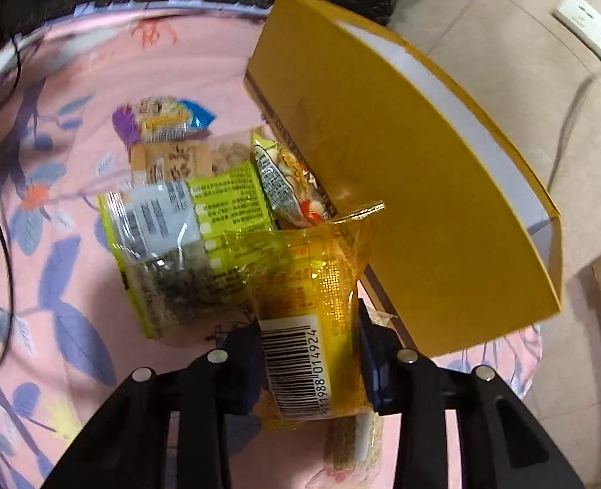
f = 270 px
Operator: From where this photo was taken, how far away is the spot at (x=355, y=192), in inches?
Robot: 6.5 inches
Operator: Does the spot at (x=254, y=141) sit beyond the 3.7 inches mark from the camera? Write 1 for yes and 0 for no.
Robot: 1
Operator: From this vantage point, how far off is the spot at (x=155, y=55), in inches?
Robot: 8.9 inches
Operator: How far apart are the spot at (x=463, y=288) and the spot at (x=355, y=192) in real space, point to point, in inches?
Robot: 3.5 inches
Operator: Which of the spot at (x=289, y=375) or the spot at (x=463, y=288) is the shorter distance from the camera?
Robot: The spot at (x=289, y=375)
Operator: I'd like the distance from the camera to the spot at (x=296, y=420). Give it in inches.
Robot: 4.0 inches
